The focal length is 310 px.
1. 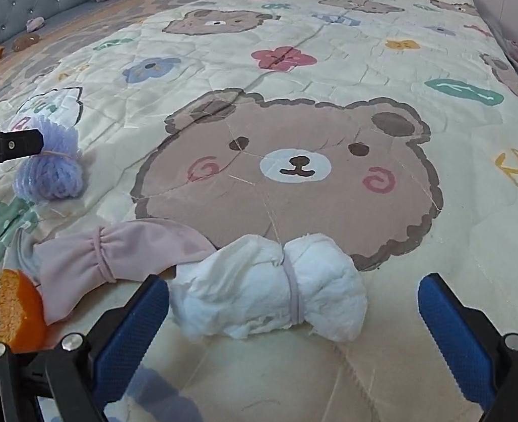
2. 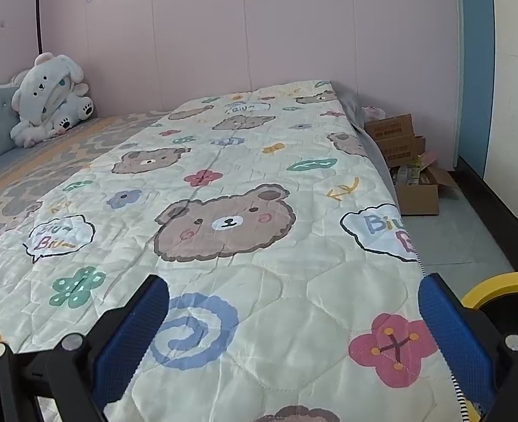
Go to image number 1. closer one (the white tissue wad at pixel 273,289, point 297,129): The white tissue wad at pixel 273,289.
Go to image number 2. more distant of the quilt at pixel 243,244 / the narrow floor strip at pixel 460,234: The narrow floor strip.
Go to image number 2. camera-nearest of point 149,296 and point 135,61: Point 149,296.
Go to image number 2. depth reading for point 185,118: 1352 mm.
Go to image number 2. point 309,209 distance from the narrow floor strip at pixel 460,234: 1136 mm.
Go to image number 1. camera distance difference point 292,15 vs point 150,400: 432 mm.
